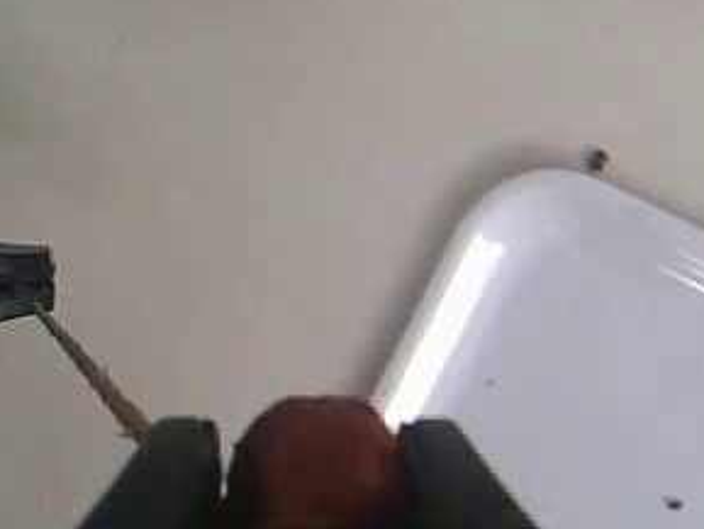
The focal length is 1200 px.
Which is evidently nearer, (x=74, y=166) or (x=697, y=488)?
(x=697, y=488)

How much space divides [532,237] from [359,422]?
21.6 centimetres

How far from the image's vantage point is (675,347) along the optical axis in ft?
0.960

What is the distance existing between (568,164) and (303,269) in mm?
95

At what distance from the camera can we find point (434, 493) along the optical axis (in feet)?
0.331

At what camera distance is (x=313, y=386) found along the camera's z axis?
36.5 cm

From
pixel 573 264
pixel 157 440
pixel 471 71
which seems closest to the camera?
pixel 157 440

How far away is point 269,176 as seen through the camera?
0.393 metres

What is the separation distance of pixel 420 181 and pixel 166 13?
14.4cm

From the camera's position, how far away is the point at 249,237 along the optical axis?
0.393 m

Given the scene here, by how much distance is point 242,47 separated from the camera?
1.353 ft

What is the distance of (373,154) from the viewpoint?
14.40 inches

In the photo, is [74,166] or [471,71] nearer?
[471,71]

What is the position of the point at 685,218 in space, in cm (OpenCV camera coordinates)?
(8.2, -1.2, 29.9)

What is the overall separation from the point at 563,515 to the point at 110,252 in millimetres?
204

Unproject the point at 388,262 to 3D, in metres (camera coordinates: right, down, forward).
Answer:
(0.011, -0.001, 0.355)

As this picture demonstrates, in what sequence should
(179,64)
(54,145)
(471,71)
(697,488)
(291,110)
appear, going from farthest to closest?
(54,145) → (179,64) → (291,110) → (471,71) → (697,488)

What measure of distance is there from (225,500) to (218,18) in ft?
1.087

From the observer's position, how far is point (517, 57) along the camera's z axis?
339 millimetres

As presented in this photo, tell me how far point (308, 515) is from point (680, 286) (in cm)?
20.7

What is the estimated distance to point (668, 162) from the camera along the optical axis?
0.305 metres

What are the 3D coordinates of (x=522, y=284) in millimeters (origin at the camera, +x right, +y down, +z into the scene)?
(45, 5, 322)

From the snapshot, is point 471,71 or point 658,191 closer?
point 658,191
